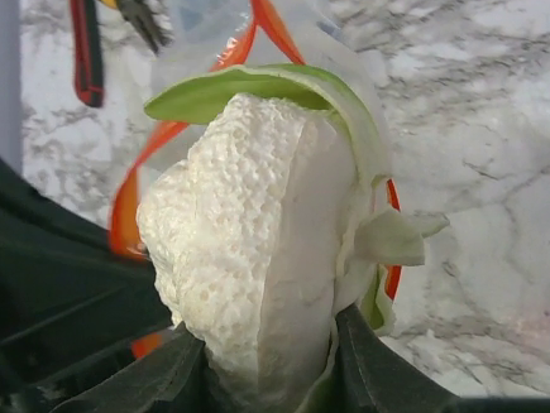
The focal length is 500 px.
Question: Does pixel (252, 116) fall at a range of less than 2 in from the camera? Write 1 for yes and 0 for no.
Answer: 0

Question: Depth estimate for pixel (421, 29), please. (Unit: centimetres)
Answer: The depth is 34.9 cm.

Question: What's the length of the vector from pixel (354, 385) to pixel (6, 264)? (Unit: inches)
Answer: Straight line: 6.0 in.

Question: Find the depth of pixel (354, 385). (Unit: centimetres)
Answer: Pixel (354, 385) sits about 8.4 cm away.

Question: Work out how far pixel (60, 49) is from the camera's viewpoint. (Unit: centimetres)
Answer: I'd say 64.5 cm.

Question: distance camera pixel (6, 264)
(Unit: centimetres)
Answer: I'd say 18.7 cm.

